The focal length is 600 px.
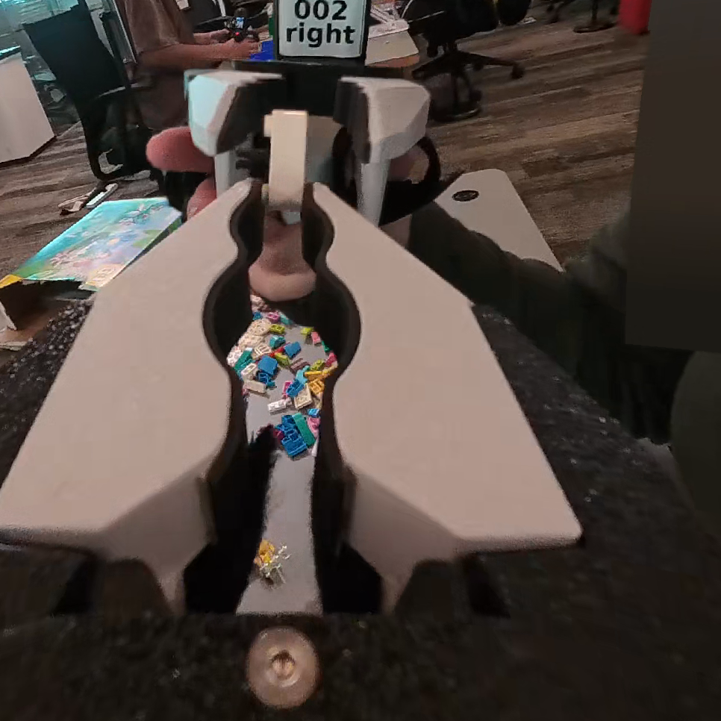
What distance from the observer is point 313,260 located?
128mm

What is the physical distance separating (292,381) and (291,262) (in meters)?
0.330

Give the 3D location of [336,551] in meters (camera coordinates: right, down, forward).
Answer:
(-0.021, 0.122, 0.434)

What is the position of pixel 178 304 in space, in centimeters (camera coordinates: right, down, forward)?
(-2.9, -0.9, 9.2)

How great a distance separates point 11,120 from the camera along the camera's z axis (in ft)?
12.740

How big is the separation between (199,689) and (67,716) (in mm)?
10

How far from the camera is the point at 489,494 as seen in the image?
74 millimetres

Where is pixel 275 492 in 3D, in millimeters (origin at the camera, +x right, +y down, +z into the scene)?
(-70, 96, 484)

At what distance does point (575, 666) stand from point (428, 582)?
13mm

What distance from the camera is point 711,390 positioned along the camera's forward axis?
1.098ft

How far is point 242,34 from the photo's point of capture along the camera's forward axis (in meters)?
2.004

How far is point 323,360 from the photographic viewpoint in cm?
59.4

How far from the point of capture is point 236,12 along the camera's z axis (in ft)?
9.329

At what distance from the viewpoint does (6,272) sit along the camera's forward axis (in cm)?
255.8

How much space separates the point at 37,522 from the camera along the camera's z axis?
0.064 metres
